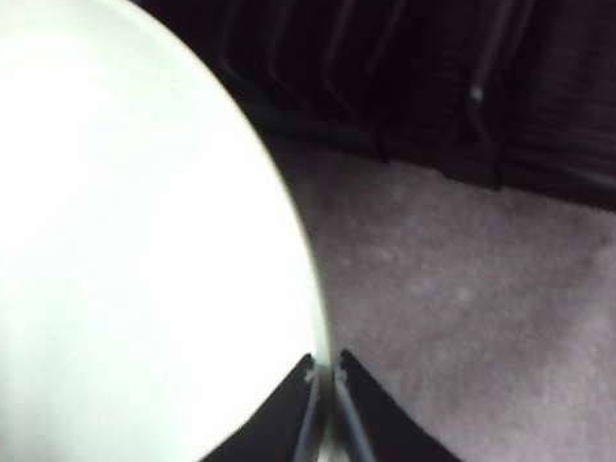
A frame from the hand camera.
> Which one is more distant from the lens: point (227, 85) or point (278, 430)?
point (227, 85)
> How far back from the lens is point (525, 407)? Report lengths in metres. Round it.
0.22 metres
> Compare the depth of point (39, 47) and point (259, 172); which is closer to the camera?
point (259, 172)
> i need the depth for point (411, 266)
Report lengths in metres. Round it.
0.25 metres
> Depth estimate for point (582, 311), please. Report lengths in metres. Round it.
0.22 metres
